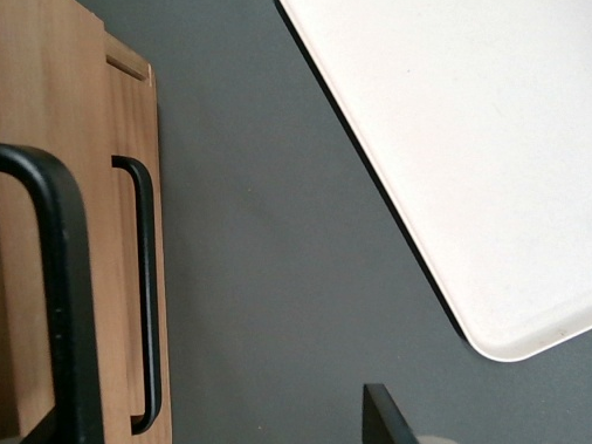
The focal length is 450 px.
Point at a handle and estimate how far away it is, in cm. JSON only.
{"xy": [137, 170], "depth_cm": 25.2}
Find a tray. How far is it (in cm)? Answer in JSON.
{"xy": [470, 70], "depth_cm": 34.5}
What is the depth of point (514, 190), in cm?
35.5
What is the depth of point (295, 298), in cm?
39.0
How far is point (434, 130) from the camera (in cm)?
35.5
